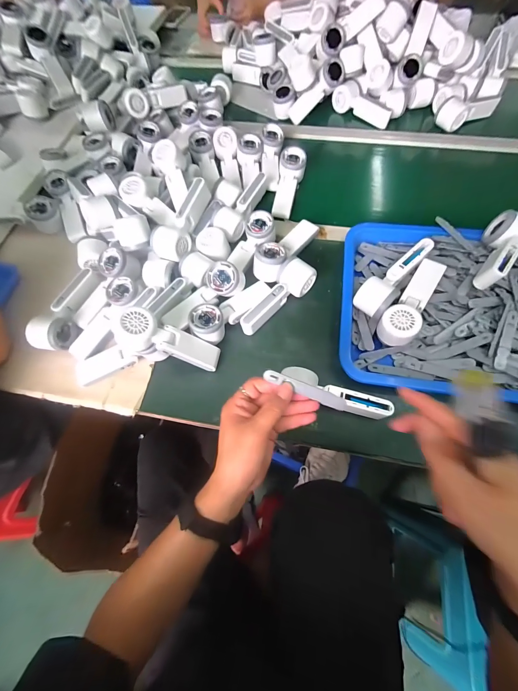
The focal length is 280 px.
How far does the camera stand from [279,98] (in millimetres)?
740

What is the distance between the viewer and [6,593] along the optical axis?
3.539 feet

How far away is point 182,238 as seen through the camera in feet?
1.64

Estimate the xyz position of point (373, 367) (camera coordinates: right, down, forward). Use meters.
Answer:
(0.187, 0.036, 0.450)

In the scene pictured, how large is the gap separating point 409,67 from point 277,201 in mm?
516

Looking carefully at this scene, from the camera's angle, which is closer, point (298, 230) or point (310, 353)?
point (310, 353)

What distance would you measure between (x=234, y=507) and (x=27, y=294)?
0.61 metres

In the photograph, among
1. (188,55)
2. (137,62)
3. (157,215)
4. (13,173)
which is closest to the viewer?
(157,215)

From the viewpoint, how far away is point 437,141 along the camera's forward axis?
28.71 inches

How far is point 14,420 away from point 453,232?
936 millimetres

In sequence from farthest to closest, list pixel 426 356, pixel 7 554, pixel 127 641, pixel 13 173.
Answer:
1. pixel 7 554
2. pixel 13 173
3. pixel 426 356
4. pixel 127 641

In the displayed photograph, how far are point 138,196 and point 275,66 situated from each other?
61.7 cm

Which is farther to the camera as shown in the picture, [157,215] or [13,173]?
[13,173]

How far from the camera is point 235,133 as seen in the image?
0.66 metres

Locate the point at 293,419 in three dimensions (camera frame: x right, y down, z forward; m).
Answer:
(0.040, 0.085, 0.319)

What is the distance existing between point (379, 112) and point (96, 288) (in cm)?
83.3

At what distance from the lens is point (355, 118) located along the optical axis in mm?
769

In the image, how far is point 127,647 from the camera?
0.28m

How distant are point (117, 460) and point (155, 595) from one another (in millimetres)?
803

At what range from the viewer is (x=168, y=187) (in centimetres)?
58.2

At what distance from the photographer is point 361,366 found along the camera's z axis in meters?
0.46

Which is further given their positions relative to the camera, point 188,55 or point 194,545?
point 188,55

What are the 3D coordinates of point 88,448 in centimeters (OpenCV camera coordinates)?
(-54.4, 32.9, 88.1)
